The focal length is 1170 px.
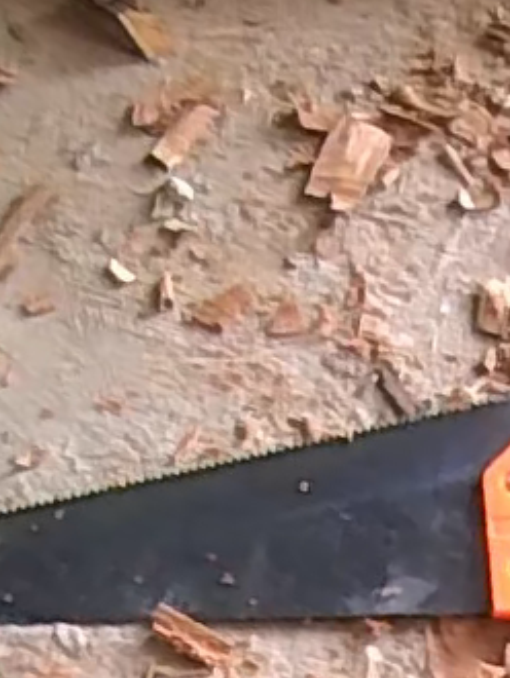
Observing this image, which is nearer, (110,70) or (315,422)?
(315,422)

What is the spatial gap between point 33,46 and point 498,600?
391 millimetres

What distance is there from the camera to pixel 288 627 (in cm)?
48.7

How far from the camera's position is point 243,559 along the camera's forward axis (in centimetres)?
50.0

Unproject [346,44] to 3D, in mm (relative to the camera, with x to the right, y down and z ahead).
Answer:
(52, -164, 665)

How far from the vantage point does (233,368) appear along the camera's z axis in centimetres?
55.5

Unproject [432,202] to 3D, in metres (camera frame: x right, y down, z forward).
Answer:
(0.092, -0.070, 0.610)

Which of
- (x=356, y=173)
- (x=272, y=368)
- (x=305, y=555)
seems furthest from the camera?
(x=356, y=173)

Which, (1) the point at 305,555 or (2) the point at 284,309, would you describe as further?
(2) the point at 284,309

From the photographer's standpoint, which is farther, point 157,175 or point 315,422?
point 157,175

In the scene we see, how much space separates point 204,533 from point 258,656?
0.191 feet

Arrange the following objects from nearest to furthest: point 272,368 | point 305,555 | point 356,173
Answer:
point 305,555 → point 272,368 → point 356,173

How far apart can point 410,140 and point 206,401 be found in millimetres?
188

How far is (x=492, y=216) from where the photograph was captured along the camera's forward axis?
0.604 metres

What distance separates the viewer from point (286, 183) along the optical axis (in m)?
0.609

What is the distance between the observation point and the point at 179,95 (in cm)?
63.6

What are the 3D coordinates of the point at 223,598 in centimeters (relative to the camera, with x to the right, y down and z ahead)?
(-1.3, 11.0, 49.1)

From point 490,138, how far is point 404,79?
6.0 cm

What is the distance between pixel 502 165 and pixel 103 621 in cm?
31.5

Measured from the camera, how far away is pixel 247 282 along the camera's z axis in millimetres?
580

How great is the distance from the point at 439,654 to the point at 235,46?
356 millimetres

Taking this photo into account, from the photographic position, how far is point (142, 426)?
0.539 meters

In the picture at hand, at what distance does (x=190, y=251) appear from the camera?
58.8 cm
